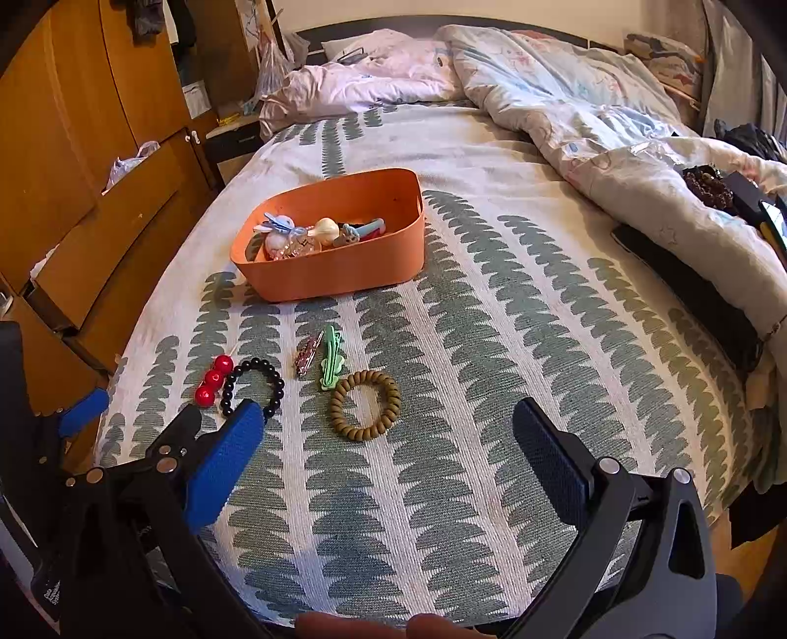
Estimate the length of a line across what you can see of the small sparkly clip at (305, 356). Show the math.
Real size ≈ 3.8 cm
Edge pixels: (297, 375), (314, 336)
Size in pixels = √((314 - 297)² + (375 - 336)²) = 43 px
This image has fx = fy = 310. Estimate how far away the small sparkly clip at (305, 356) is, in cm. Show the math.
Distance from the camera = focal length · real size / size in pixels = 310 · 3.8 / 43 = 27.4 cm
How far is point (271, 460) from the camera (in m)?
0.201
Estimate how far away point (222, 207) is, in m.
0.499
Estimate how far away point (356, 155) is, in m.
0.576
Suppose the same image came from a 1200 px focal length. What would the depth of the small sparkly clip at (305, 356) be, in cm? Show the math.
Distance from the camera = focal length · real size / size in pixels = 1200 · 3.8 / 43 = 106.0 cm
